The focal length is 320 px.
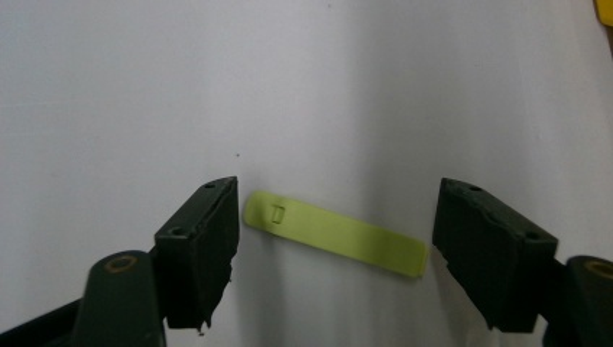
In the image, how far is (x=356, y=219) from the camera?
11.8 cm

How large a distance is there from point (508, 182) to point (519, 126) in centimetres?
2.5

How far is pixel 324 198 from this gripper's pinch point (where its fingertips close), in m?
0.007

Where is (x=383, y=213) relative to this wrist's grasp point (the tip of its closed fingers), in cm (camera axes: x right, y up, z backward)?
(2.1, -0.9, -0.7)

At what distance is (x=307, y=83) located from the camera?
0.407 feet

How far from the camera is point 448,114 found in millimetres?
129

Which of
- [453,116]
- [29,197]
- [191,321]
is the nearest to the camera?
[191,321]

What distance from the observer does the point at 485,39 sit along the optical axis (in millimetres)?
137

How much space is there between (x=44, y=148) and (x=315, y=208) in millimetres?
98

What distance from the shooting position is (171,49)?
0.120 metres

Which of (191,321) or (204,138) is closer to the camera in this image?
(191,321)

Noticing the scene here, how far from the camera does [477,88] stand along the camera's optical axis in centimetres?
13.3

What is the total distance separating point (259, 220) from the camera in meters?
0.111

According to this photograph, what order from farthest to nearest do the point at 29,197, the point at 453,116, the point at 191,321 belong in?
1. the point at 453,116
2. the point at 29,197
3. the point at 191,321

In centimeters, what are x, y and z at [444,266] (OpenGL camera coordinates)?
(5.3, -3.6, -11.9)

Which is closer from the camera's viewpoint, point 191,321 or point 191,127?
point 191,321

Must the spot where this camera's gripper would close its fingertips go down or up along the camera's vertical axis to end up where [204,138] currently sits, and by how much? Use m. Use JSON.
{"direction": "up", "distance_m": 0.020}

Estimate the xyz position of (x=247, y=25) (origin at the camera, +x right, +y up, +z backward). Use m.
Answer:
(-0.023, 0.059, -0.125)

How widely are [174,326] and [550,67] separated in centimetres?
17.4

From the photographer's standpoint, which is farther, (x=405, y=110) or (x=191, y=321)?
(x=405, y=110)

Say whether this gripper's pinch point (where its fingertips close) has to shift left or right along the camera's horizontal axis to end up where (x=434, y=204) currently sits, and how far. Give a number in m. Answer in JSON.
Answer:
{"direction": "right", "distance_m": 0.041}

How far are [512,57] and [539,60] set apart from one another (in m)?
0.013

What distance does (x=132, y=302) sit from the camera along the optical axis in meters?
0.051

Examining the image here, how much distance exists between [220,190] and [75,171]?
0.212 feet

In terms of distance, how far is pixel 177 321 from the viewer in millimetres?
68

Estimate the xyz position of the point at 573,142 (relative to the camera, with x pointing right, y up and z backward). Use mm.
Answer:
(115, 13, -134)

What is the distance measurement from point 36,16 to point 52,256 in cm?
8.8
